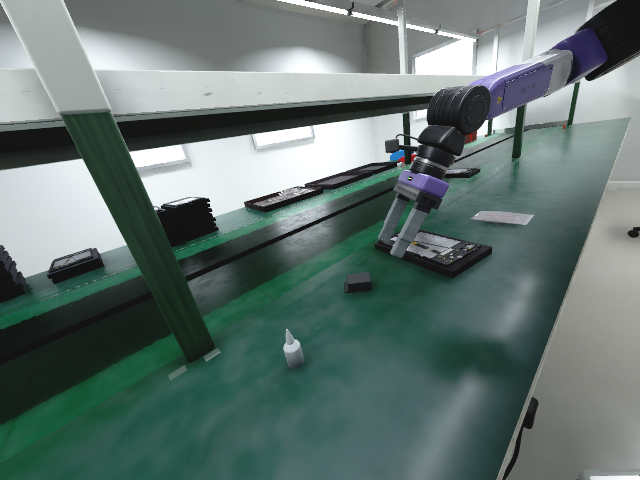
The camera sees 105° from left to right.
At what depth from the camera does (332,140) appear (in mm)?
4087

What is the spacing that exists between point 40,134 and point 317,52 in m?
4.010

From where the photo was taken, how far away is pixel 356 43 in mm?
4052

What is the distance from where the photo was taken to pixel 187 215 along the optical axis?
109.3 cm

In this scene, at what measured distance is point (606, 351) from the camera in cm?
108.2

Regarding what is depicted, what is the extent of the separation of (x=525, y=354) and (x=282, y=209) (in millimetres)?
1174

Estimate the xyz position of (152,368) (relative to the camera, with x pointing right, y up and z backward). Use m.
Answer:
(-0.292, -0.224, -0.427)

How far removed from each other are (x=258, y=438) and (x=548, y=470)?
1044 mm

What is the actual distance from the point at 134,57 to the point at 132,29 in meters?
0.235

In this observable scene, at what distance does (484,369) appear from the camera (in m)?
0.321

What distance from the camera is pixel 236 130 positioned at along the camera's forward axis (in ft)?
3.508

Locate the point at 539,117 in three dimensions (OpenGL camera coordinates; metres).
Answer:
(2.631, 1.468, -2.937)

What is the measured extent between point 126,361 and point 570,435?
4.429 ft

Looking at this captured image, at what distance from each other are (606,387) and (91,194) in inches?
145.17

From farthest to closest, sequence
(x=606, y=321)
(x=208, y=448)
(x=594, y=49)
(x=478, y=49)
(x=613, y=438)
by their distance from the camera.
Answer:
1. (x=478, y=49)
2. (x=606, y=321)
3. (x=613, y=438)
4. (x=594, y=49)
5. (x=208, y=448)

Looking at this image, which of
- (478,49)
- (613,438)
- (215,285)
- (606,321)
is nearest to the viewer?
(215,285)

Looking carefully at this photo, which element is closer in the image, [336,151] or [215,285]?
[215,285]

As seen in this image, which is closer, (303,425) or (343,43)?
(303,425)

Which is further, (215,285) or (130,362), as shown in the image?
(215,285)

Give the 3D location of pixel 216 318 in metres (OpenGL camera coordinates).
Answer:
(-0.223, -0.169, -0.529)

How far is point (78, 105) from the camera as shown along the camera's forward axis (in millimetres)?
281

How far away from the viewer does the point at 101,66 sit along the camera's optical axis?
7.258ft

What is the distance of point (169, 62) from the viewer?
252.0 centimetres
